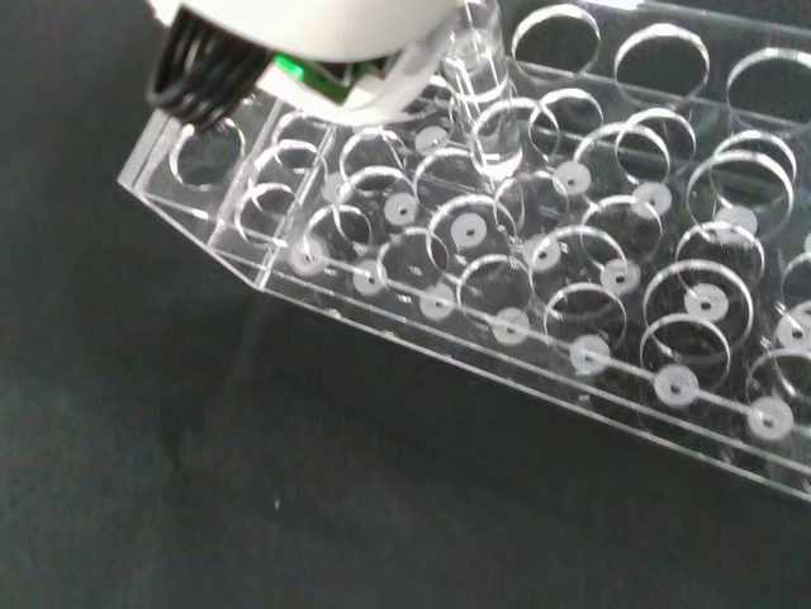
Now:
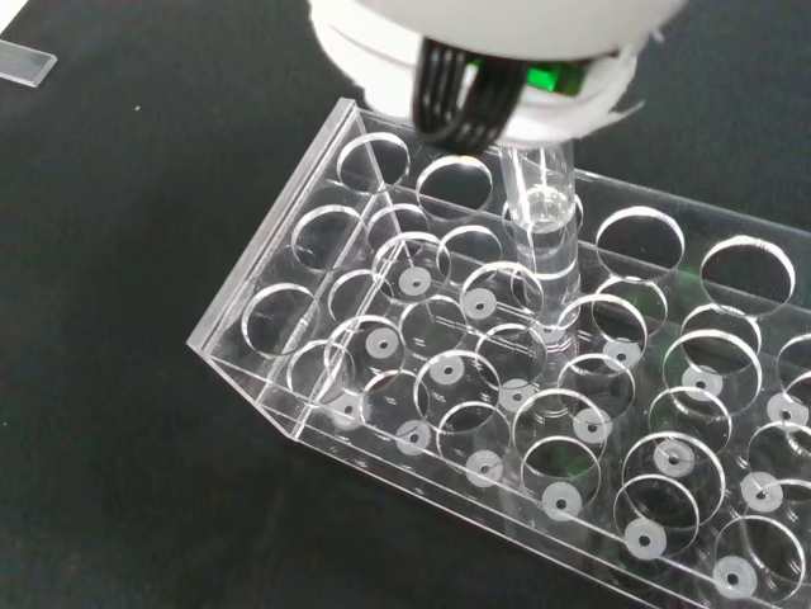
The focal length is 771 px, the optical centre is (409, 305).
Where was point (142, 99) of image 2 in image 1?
out of view
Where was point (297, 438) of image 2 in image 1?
[262, 287]
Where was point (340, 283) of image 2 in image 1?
[283, 124]
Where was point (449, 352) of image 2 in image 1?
[403, 193]
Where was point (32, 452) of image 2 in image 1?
[20, 306]
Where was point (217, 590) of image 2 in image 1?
[191, 421]
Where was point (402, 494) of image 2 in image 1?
[358, 329]
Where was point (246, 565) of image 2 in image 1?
[217, 398]
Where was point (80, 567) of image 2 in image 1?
[69, 406]
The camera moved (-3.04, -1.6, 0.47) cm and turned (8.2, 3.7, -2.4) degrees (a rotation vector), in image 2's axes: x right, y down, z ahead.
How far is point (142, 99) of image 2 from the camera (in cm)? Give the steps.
Match in image 1: out of view, so can't triangulate
Estimated depth: about 32.7 cm
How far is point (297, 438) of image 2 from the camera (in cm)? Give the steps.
Match in image 1: (262, 287)
Lens distortion: small
Without the rotation = (262, 287) rotated by (-8.2, -3.7, 2.4) degrees = (207, 391)
Disparity in x = 207 - 297 = -90 px
Pixels from centre = 207 - 409 = -202 px
Depth = (focal length * move right - pixels from centre * move ahead) / disparity = (771 * (-3.04) - (-202) * 0.47) / (-90) = (-2343.84 - (-94.94)) / (-90) = -2248.9 / (-90) = 25.0 cm
